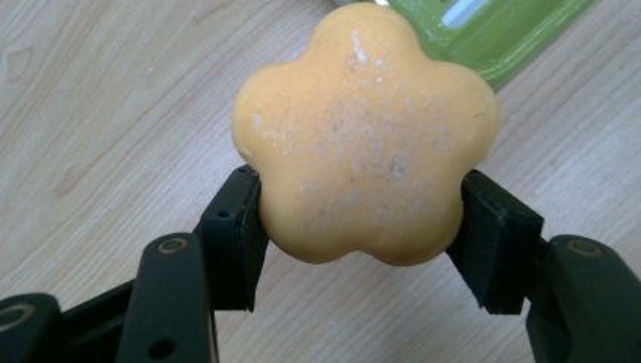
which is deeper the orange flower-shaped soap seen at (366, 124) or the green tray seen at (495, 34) the green tray
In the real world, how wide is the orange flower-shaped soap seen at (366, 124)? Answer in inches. 2.5 in
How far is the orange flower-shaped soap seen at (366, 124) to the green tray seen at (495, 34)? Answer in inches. 3.9 in
